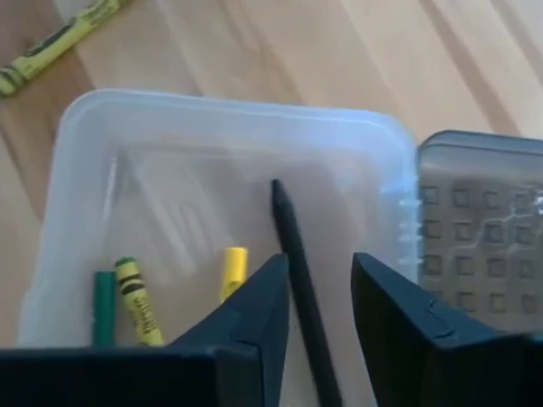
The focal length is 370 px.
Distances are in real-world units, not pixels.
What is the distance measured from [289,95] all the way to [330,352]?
0.123m

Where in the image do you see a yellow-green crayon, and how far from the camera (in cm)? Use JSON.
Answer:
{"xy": [137, 300], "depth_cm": 15.0}

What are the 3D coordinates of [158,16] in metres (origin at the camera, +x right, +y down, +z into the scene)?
(-0.056, -0.093, 0.183)

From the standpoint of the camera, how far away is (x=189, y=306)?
15.7cm

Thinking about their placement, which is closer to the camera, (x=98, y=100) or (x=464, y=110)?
(x=98, y=100)

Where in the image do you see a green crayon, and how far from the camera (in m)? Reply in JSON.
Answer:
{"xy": [104, 305], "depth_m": 0.149}

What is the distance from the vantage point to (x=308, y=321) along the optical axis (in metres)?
0.157

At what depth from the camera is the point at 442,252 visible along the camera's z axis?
0.176m

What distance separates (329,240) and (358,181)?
3.3 centimetres

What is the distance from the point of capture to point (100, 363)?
3.6 cm

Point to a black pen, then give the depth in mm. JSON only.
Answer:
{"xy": [290, 244], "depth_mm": 164}

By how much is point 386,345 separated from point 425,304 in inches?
0.49

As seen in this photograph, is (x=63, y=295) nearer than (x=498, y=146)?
Yes

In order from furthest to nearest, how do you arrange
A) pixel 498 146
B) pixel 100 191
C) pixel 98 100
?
pixel 498 146 > pixel 100 191 > pixel 98 100

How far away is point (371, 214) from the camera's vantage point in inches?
6.91

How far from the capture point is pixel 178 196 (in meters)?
0.166

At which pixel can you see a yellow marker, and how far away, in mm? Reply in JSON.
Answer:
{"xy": [235, 269], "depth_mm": 157}

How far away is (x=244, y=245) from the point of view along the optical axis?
0.542 feet

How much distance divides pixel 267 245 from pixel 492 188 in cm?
12.2

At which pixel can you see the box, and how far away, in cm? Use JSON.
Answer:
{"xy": [75, 215], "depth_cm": 15.5}

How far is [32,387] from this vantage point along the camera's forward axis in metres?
0.037

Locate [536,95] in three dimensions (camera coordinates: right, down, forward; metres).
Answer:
(0.152, -0.062, 0.204)
